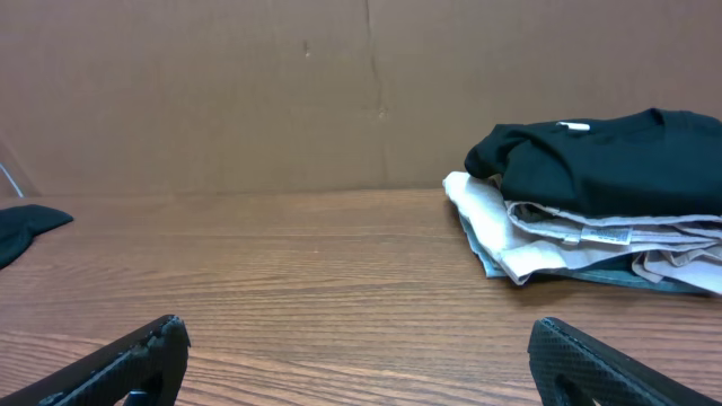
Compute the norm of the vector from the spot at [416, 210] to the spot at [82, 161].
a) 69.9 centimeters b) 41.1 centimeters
a
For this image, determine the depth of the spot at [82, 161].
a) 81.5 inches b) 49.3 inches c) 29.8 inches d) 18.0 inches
c
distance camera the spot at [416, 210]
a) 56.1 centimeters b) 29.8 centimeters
a
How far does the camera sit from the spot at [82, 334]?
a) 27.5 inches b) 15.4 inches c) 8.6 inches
b
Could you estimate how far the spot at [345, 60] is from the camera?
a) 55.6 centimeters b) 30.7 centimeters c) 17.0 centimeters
a
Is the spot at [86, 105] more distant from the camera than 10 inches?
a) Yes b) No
a
